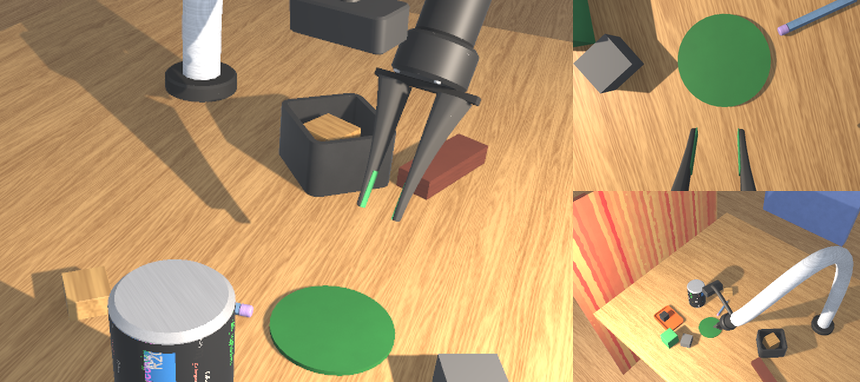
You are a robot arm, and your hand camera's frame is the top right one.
Compared with the fingertips, the coaster sits off to the side by 0.003 metres right.
For the fingertips to be even with the coaster, the arm must advance 0.094 metres.
The block near column 608, row 63 has a depth from the camera of 0.208 metres.
Measured at the fingertips, my distance to the pencil is 0.155 metres.
